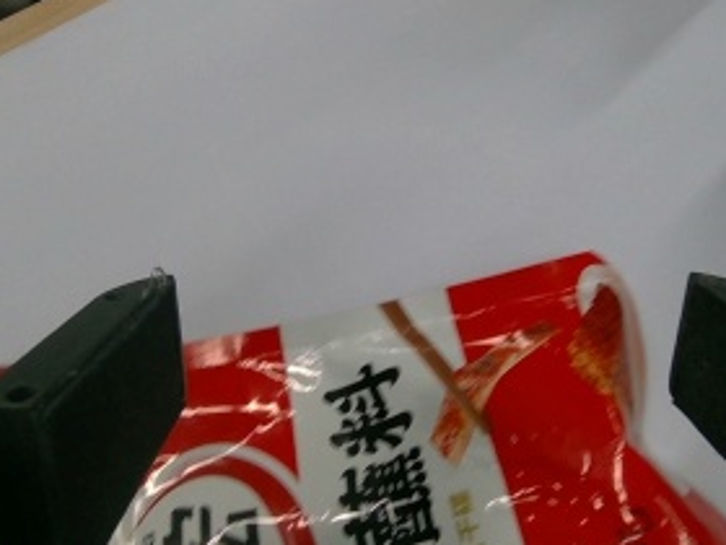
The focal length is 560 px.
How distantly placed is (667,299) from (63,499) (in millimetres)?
190

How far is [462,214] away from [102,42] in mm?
246

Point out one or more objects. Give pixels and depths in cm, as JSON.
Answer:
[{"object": "red packet", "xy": [426, 463], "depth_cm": 16.2}]

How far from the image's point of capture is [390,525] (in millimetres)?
157

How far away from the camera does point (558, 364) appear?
16.2cm

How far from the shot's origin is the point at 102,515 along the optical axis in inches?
2.80

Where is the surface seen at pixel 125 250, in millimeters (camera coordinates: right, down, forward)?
(-99, -9, 234)

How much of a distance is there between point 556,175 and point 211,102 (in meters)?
0.172

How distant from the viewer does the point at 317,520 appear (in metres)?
0.161

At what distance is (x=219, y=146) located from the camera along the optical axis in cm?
26.4

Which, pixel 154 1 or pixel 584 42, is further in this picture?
pixel 154 1

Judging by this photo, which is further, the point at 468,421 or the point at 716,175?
the point at 716,175

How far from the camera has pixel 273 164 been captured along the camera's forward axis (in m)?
0.253

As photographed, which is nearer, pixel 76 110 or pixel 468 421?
pixel 468 421

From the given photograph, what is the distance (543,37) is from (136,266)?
0.224 meters

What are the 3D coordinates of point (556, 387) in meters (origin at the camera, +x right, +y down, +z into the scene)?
(0.054, 0.032, 0.158)

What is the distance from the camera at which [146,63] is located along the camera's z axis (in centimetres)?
31.0

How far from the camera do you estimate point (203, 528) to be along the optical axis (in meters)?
0.163
